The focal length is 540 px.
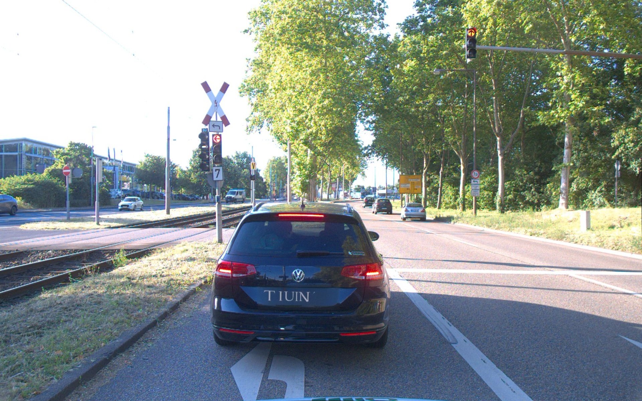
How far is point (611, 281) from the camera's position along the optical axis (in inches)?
408

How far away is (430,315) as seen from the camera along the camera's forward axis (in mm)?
7239

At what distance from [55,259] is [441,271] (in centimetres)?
1000

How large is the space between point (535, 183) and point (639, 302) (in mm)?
46122

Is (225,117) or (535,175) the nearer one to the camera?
(225,117)

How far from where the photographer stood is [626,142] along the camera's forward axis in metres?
28.4

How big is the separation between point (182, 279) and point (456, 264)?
22.0ft

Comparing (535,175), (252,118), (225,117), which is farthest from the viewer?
(252,118)

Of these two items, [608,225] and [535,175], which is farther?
[535,175]

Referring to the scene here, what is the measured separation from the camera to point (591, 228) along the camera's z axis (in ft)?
70.6

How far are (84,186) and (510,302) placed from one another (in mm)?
71136

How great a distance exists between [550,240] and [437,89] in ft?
93.7

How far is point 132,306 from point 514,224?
22944 millimetres

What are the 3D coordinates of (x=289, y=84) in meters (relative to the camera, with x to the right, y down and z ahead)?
(-2.53, -7.42, 37.13)

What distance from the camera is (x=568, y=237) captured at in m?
20.3

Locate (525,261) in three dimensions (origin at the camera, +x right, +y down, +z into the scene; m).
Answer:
(5.07, 1.55, 13.77)

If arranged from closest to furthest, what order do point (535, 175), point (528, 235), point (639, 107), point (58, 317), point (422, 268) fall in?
point (58, 317) < point (422, 268) < point (528, 235) < point (639, 107) < point (535, 175)

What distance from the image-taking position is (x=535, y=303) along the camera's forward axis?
8.07m

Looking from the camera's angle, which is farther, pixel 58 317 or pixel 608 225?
pixel 608 225

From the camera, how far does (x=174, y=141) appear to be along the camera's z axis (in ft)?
140

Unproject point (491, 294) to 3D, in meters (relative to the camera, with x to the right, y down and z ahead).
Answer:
(2.69, 1.51, 8.80)

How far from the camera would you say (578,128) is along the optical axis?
32.0 metres

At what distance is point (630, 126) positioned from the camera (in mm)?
28839
